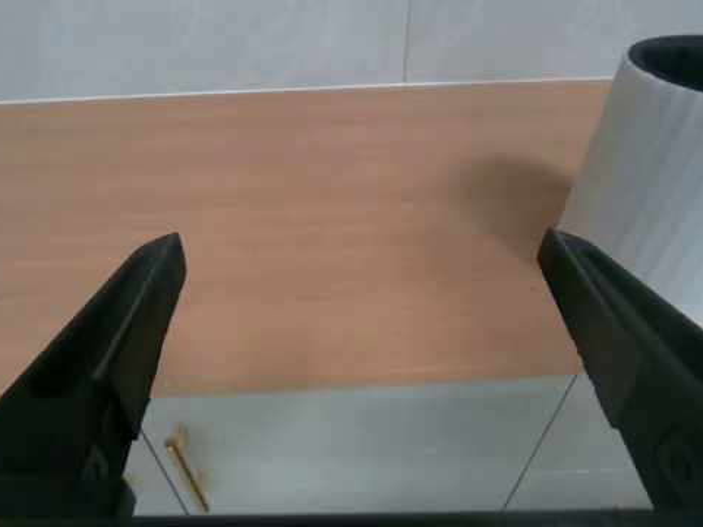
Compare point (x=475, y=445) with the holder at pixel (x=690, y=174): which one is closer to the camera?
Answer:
The holder at pixel (x=690, y=174)
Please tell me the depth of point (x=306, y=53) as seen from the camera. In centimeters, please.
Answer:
79.3 centimeters
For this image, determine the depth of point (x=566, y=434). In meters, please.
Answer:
0.514 meters
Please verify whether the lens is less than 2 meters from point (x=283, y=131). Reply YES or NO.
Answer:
YES
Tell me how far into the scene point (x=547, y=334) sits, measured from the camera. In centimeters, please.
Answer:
42.0 centimeters
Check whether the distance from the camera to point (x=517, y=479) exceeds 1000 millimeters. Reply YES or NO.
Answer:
NO
